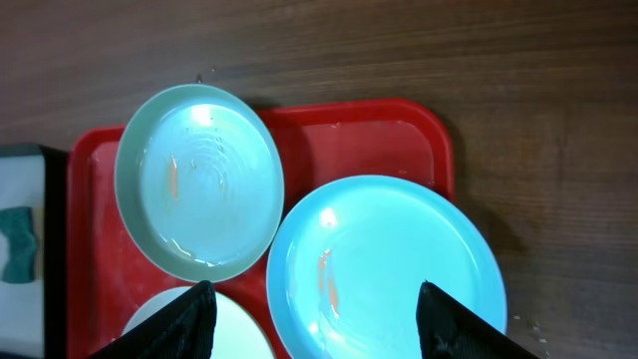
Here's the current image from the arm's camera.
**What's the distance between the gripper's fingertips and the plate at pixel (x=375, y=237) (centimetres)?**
Close to 18.2 centimetres.

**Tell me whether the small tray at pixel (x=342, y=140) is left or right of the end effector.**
The small tray at pixel (x=342, y=140)? right.

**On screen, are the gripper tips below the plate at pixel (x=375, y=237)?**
Yes.

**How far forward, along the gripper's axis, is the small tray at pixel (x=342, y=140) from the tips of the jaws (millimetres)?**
203 millimetres.

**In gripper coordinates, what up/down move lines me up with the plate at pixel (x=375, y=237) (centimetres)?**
It's 8.6 centimetres down.

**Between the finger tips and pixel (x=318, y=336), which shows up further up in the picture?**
The finger tips are further up in the picture.

